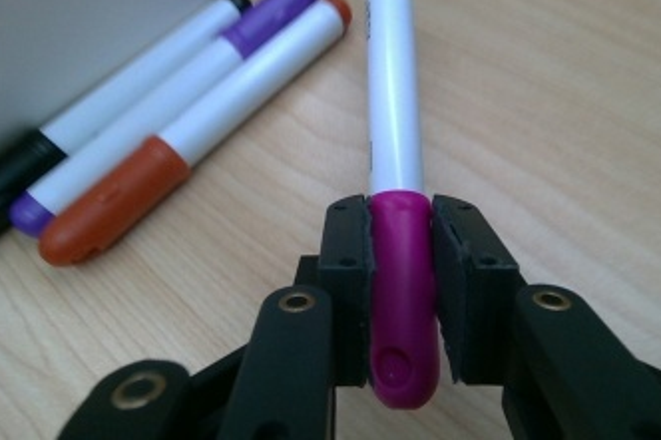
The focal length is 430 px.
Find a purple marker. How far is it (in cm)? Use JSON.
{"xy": [74, 176], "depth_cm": 13.3}
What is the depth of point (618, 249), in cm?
13.5
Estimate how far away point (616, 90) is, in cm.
16.3
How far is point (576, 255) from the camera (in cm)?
13.4
